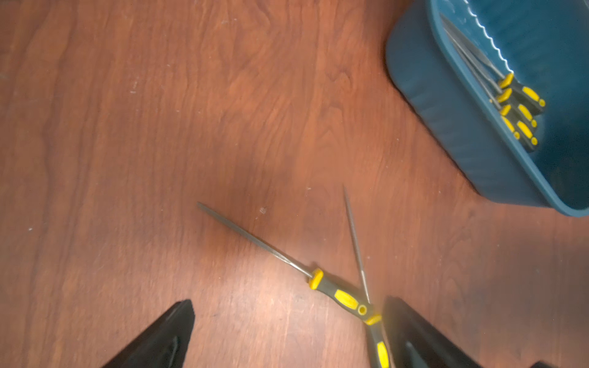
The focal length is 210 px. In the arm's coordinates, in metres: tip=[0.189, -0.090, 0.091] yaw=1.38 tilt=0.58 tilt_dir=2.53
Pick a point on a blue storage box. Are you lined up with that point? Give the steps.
Blue storage box: at (532, 35)
Spot straight below the gripper: (266, 255)
Gap right in the image ≈ 0.287 m
Gap up in the image ≈ 0.210 m
Image right, in the arm's axes = (cos(yaw), sin(yaw)) = (cos(1.38), sin(1.38)) = (0.190, 0.982)
Image up, in the arm's axes = (-sin(yaw), cos(yaw)) = (-0.982, 0.190)
Move = gap right × image right + gap up × image up = 0.287 × (0.190, 0.982) + 0.210 × (-0.982, 0.190) = (-0.152, 0.322) m
New position = tip + move = (0.189, -0.090) + (-0.152, 0.322) = (0.037, 0.232) m
Distance to move = √((-0.152)² + 0.322²) = 0.356 m
Lined up (within 0.02 m)? 0.356 ≥ 0.02, so no
